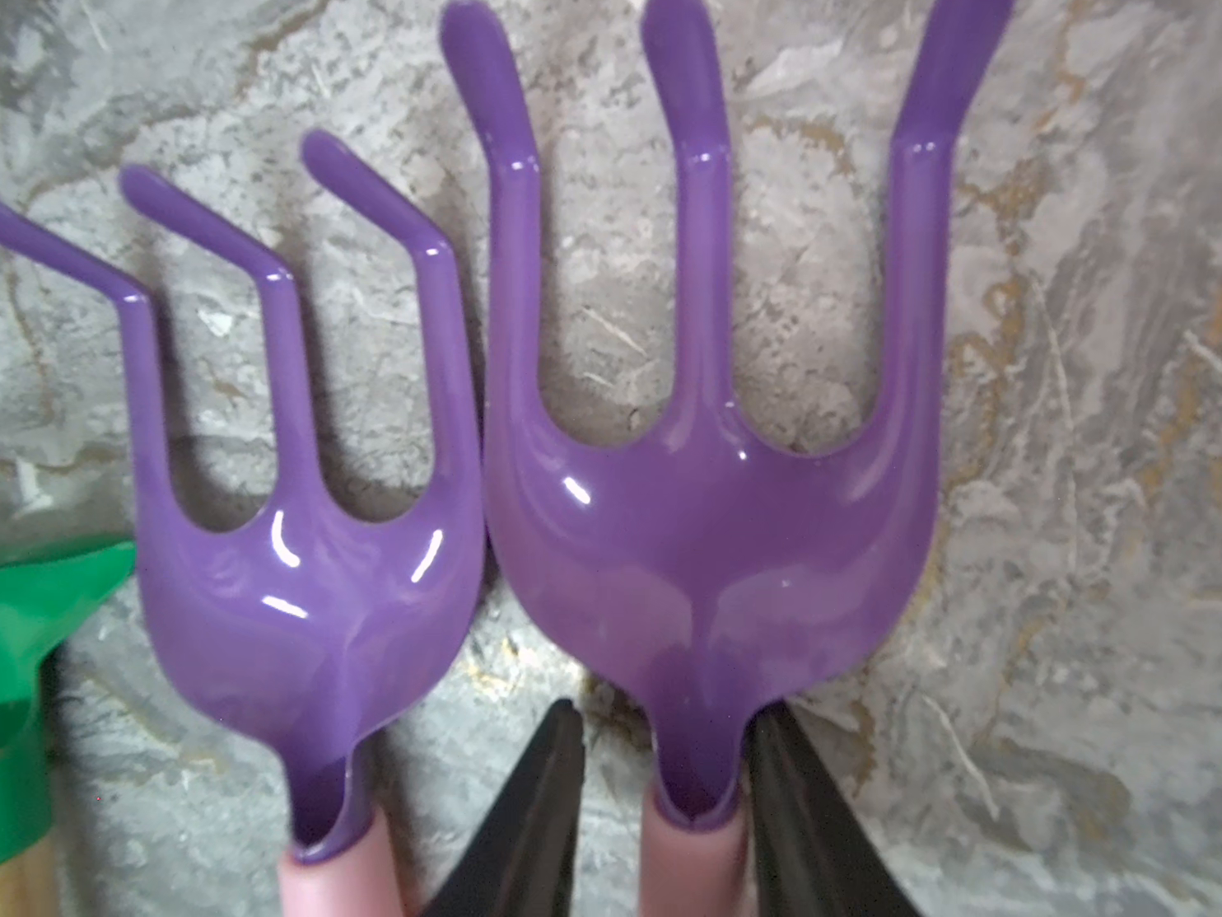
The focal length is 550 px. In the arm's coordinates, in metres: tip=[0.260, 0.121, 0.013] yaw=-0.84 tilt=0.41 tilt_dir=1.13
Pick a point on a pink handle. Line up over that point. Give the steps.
Pink handle: pixel (694, 875)
Spot straight below the gripper: (675, 730)
Error right in the image ≈ 0.005 m
Error up in the image ≈ -0.012 m
Image right, in the arm's axes = (cos(yaw), sin(yaw)) = (cos(-0.84), sin(-0.84)) = (0.667, -0.745)
Image up, in the arm's axes = (-sin(yaw), cos(yaw)) = (0.745, 0.667)
Move = error right × image right + error up × image up = 0.005 × (0.667, -0.745) + (-0.012) × (0.745, 0.667) = (-0.006, -0.012) m
Goal = tip + move = (0.260, 0.121) + (-0.006, -0.012) = (0.254, 0.109) m
Length of the move = √((-0.006)² + (-0.012)²) = 0.013 m
Already lined up (within 0.02 m)? 0.013 < 0.02, so yes
